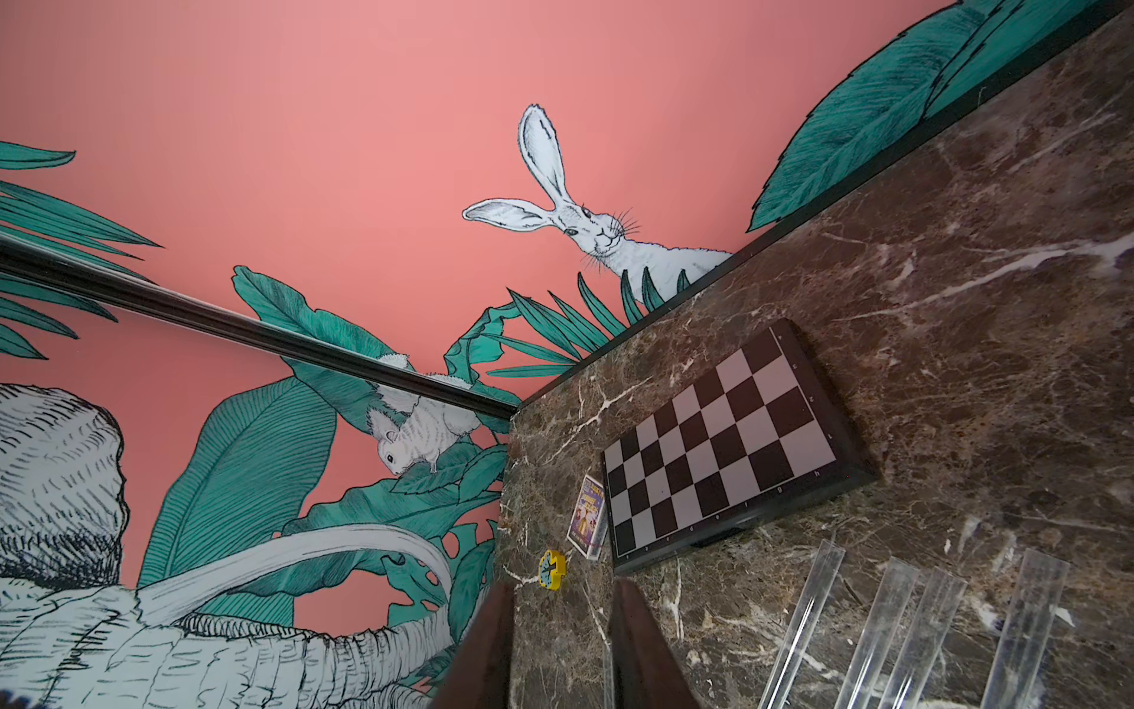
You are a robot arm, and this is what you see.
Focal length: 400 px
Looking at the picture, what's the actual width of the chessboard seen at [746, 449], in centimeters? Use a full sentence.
Side to side, the width of the chessboard seen at [746, 449] is about 14.1 cm.

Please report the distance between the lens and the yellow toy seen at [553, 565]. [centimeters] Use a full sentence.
The photo places the yellow toy seen at [553, 565] at a depth of 58.5 cm.

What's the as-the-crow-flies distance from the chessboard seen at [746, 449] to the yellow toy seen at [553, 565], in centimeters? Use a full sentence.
In the real scene, the chessboard seen at [746, 449] and the yellow toy seen at [553, 565] are separated by 35.3 cm, point to point.

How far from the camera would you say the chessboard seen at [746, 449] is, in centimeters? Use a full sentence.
The distance between the lens and the chessboard seen at [746, 449] is 35.9 cm.

